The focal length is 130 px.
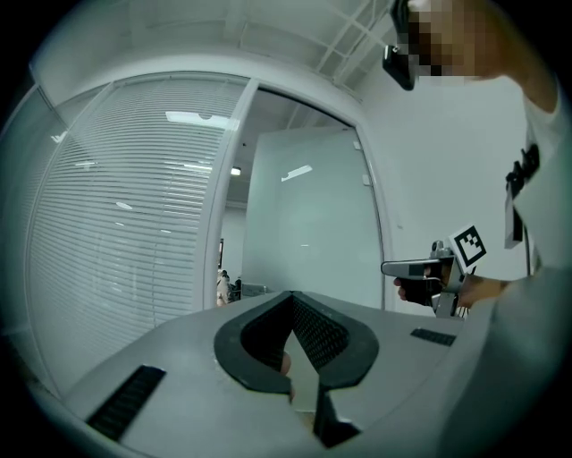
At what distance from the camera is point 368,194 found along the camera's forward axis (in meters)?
0.785

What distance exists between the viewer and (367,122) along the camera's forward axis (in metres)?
1.045

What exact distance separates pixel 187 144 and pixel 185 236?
0.367 m

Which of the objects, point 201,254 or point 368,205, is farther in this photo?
point 368,205

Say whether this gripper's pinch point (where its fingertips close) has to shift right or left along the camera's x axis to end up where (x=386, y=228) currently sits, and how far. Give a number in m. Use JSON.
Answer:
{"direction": "right", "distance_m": 0.612}

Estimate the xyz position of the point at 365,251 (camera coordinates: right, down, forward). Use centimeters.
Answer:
(43.7, 13.5, 67.6)

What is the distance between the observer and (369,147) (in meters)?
0.893

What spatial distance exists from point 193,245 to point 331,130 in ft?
3.543

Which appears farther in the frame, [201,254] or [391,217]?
[391,217]

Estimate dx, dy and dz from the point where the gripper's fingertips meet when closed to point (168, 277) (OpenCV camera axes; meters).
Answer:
(-0.375, 0.103, 0.215)

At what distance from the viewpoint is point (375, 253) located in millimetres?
699

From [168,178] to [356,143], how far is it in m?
1.183

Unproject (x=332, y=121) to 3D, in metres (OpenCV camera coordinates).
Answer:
(0.357, -0.841, 0.875)

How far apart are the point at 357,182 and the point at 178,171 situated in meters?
0.926

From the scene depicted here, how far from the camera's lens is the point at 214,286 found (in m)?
0.368

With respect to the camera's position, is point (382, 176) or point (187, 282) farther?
point (382, 176)

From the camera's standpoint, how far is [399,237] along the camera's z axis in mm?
763

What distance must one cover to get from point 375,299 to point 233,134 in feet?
3.649

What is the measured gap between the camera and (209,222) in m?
0.398

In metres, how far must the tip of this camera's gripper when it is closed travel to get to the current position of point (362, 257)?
0.687

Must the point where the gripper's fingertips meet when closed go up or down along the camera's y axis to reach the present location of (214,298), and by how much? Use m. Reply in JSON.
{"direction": "down", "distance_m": 0.165}

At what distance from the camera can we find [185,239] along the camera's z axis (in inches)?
14.40

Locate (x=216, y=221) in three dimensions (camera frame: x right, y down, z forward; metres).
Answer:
(-0.228, -0.020, 0.410)

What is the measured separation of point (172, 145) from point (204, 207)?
31.5 centimetres

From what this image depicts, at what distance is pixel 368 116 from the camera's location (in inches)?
40.92
